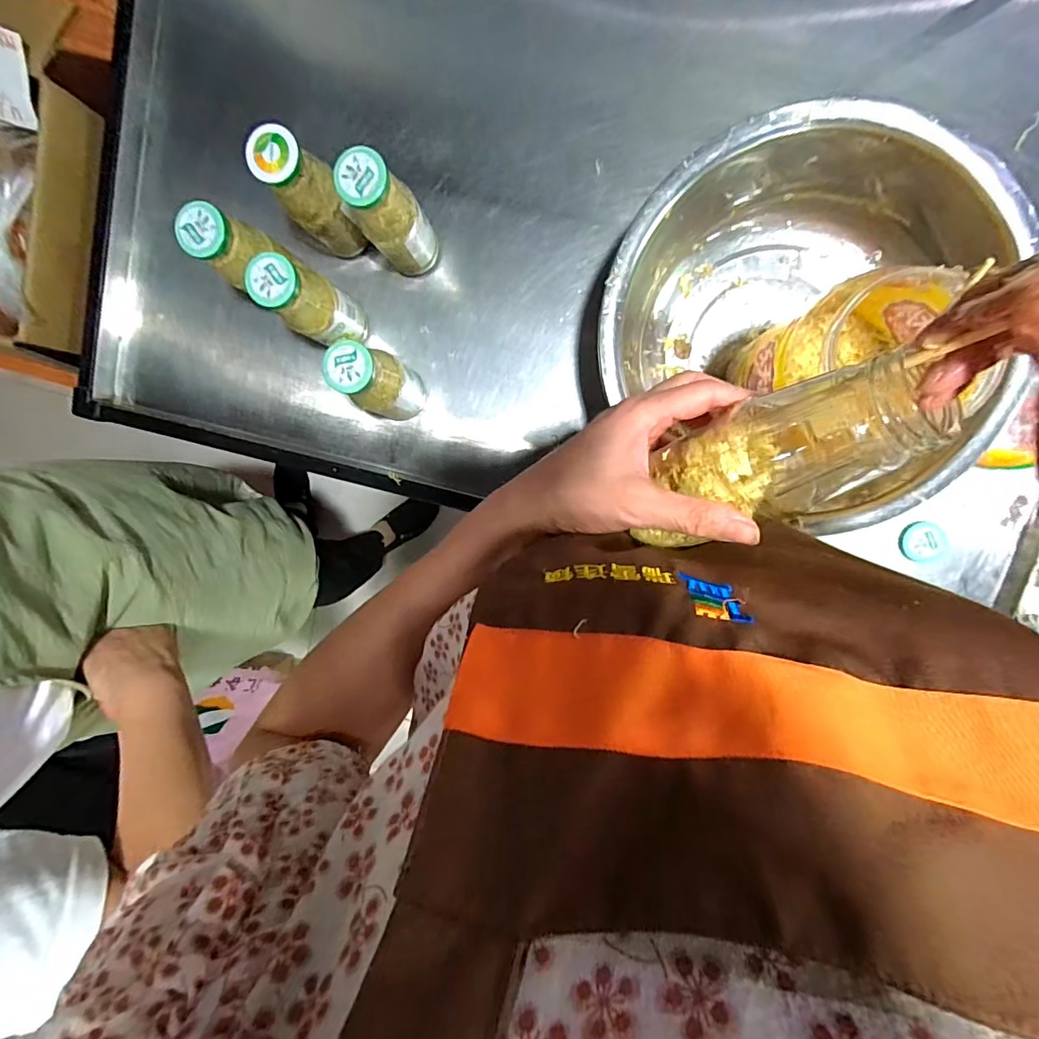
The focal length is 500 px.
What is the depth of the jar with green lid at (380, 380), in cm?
54.2
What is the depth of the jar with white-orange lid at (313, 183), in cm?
51.6
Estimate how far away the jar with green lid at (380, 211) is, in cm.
51.5
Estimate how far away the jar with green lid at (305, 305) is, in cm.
53.4
